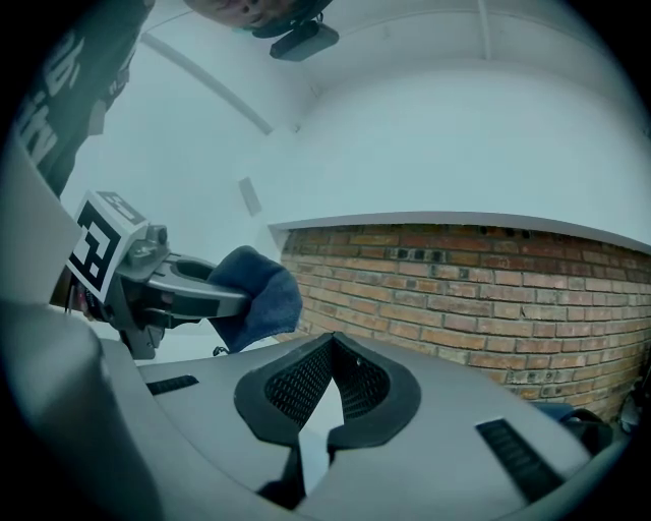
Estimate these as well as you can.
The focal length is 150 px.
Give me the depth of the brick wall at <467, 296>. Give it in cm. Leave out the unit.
42.3
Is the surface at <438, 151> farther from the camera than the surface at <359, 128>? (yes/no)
No.
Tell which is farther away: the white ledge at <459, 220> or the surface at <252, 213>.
surface at <252, 213>
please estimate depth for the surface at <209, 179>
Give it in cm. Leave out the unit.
68.6
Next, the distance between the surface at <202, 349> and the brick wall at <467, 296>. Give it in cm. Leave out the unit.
103.9
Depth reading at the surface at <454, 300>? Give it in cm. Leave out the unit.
44.6
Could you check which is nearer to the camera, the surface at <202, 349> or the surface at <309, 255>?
surface at <202, 349>
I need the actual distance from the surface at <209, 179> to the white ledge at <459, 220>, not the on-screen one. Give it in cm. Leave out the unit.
119.8
